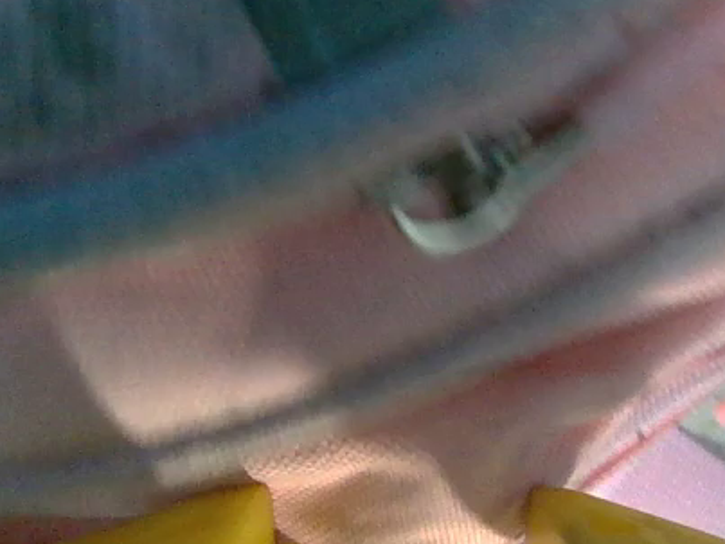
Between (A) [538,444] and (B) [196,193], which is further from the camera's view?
(A) [538,444]

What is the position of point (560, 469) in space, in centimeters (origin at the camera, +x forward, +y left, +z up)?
(9.5, -2.7, -2.7)

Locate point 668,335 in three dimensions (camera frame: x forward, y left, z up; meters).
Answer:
(0.088, -0.039, -0.008)

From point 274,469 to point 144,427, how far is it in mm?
16

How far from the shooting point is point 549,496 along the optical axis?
0.09m

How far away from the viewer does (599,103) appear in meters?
0.07

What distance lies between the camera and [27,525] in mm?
82

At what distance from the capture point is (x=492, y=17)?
2.81 inches

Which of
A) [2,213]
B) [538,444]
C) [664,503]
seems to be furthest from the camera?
[664,503]

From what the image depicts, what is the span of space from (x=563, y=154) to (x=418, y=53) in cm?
2.0

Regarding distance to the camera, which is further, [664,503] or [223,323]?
[664,503]

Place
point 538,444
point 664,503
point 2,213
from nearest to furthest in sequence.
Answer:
point 2,213
point 538,444
point 664,503

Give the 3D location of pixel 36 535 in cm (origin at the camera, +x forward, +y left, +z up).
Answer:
(8.3, 3.8, -3.1)

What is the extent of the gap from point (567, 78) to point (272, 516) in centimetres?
6.5

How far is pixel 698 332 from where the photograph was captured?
9.0 cm

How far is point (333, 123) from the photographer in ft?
0.23

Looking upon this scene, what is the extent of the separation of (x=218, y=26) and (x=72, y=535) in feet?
0.20

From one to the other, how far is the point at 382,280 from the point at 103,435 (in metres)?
0.04

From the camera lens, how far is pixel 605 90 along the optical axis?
7.4cm

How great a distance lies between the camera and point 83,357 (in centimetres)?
7.6

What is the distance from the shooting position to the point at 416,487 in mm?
91

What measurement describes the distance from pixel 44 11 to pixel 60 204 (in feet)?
0.07

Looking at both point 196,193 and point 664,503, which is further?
point 664,503
